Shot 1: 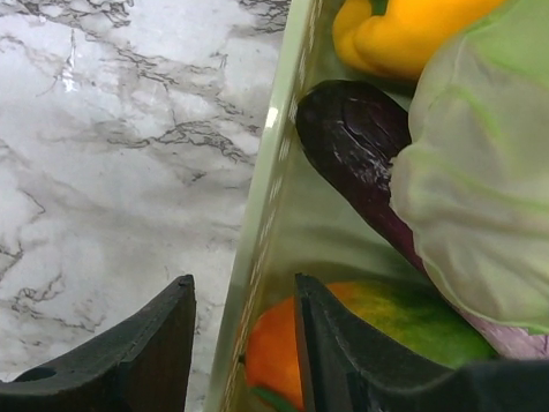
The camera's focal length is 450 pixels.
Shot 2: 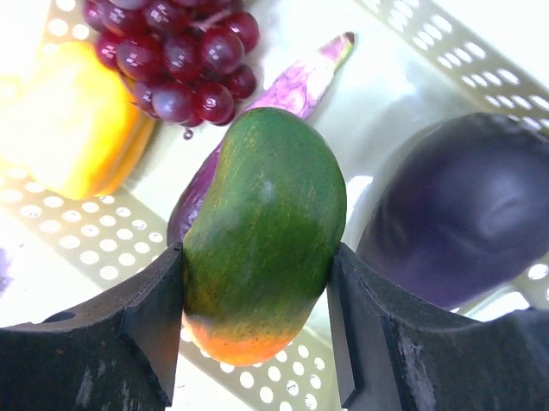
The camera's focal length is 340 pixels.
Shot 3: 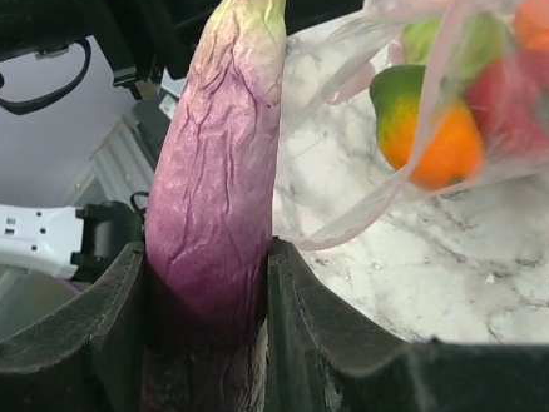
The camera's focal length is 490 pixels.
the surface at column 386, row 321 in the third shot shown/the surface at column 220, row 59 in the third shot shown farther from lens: The surface at column 220, row 59 in the third shot shown.
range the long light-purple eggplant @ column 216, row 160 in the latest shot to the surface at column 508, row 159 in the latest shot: 289 mm.
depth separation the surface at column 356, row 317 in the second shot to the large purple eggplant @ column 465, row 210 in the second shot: 48 mm.
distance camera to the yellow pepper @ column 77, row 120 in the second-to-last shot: 181 mm.
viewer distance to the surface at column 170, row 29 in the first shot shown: 217 mm.
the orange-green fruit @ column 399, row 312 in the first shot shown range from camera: 184 mm.
